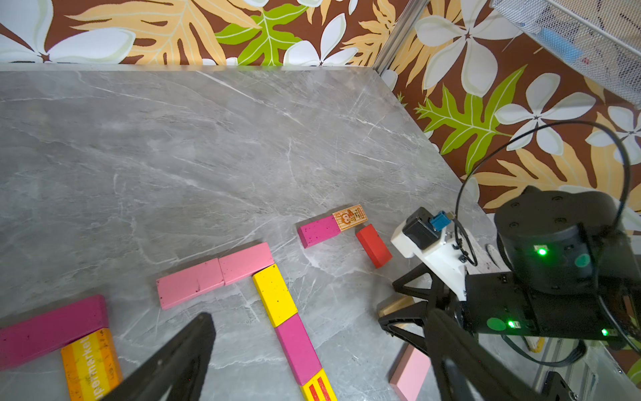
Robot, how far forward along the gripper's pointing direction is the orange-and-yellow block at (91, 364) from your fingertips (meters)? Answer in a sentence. Only counting the approach direction, the orange-and-yellow block at (91, 364) is forward of the fingertip plane by 0.046 m.
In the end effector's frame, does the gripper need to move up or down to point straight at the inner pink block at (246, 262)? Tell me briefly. Go down.
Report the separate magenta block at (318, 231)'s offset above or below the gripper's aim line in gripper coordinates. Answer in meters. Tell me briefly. Move the gripper 0.101 m down.
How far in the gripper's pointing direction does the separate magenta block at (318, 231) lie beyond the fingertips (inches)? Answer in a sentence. The remaining forward travel before the fingers are even with the separate magenta block at (318, 231) is 8.2 in.
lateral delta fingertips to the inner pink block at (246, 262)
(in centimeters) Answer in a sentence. For the fingers to line up with the inner pink block at (246, 262), the hand should shift 8.7 cm left.
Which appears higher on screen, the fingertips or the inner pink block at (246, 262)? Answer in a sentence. In the camera image, the inner pink block at (246, 262) appears higher than the fingertips.
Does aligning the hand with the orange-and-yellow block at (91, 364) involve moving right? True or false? false
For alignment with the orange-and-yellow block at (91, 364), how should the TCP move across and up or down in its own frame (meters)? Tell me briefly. It's 0.189 m left and 0.112 m down.
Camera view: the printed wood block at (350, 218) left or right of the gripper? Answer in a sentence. For alignment with the printed wood block at (350, 218), the direction of travel is right.
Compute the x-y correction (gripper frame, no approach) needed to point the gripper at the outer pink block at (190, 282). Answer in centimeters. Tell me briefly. The gripper should go 13.7 cm left and 9.5 cm down.
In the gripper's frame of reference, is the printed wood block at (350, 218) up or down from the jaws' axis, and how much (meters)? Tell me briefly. It's 0.102 m down.
